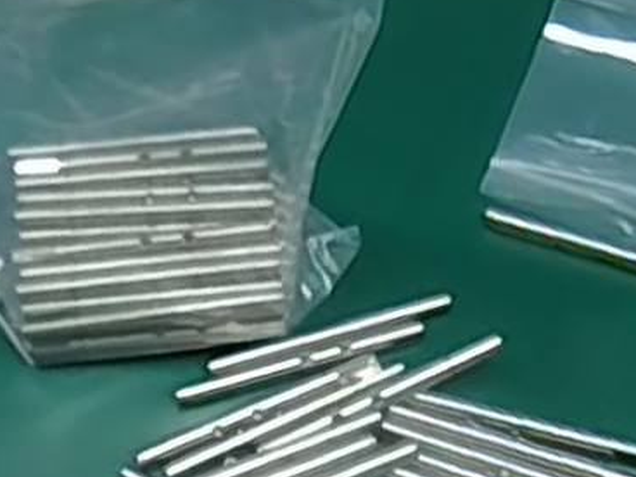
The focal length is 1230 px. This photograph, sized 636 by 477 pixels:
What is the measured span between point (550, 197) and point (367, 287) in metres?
0.07

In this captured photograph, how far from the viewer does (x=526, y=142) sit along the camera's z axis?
0.42 metres

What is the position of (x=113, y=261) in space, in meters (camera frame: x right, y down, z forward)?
(-0.062, 0.007, 0.364)

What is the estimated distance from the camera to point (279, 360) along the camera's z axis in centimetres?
37.2

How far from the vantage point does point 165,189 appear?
37.4 centimetres

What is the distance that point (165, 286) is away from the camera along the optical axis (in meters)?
0.36

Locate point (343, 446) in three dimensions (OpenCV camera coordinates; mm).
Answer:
(7, 60, 354)

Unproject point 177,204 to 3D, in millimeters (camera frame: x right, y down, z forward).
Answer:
(-43, -10, 372)

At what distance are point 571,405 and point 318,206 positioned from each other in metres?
0.10

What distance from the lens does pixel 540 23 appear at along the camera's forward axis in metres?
0.46

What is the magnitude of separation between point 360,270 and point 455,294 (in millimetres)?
31

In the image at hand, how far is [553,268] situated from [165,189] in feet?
0.42

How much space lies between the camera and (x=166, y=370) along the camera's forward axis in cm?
37.0

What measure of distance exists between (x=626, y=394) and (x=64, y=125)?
190 mm

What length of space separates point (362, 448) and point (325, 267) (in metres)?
0.07

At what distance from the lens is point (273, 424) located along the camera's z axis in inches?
14.19

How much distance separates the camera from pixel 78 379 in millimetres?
370

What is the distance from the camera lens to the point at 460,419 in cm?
36.5
